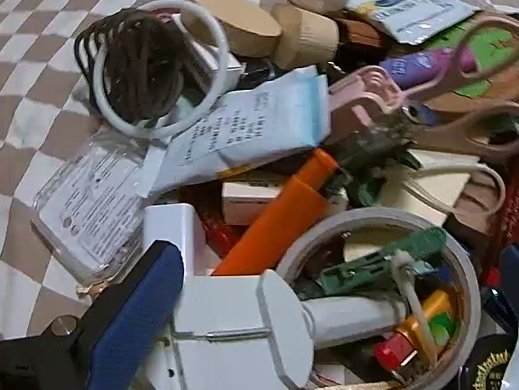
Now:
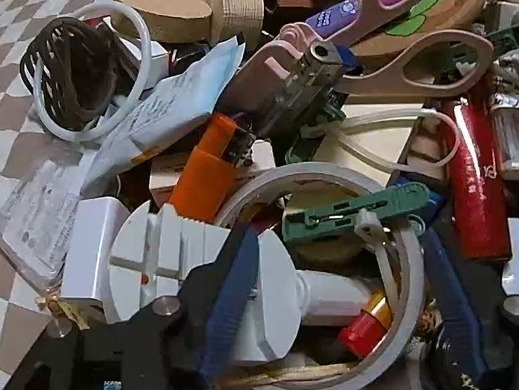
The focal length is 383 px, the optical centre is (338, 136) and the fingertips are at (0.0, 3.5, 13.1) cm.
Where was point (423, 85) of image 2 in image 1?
[480, 144]
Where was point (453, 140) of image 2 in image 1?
[498, 193]
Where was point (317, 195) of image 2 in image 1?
[383, 233]
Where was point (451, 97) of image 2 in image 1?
[501, 156]
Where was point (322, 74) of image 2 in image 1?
[407, 129]
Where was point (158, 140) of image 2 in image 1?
[249, 160]
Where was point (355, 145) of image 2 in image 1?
[418, 188]
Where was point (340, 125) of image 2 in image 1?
[409, 171]
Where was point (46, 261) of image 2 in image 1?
[90, 252]
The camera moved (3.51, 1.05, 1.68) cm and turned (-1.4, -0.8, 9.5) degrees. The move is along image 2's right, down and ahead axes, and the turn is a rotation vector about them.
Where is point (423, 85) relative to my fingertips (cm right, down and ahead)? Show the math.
Match in image 1: (480, 144)
Lens distortion: too large to triangulate
Estimated depth ≈ 16.2 cm
Right of the camera = (x − centre x) × depth ÷ focal length = (423 − 338) × 16.2 ÷ 383 = 3.6 cm
Down from the camera = (y − centre y) × depth ÷ focal length = (85 − 136) × 16.2 ÷ 383 = -2.2 cm
Offset = (right, down, depth) − fingertips = (3.6, -2.2, 16.2) − (0.0, 3.5, 13.1) = (3.6, -5.7, 3.1) cm
Would closing now pinch that exact spot? no
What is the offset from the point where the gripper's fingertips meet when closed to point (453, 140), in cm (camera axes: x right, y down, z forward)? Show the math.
Match in image 1: (498, 193)
Lens distortion: too large to triangulate
Estimated depth ≈ 15.2 cm
Right of the camera = (x − centre x) × depth ÷ focal length = (453 − 338) × 15.2 ÷ 383 = 4.6 cm
Down from the camera = (y − centre y) × depth ÷ focal length = (140 − 136) × 15.2 ÷ 383 = 0.2 cm
Offset = (right, down, depth) − fingertips = (4.6, 0.2, 15.2) − (0.0, 3.5, 13.1) = (4.6, -3.3, 2.1) cm
Would closing now pinch that exact spot? no
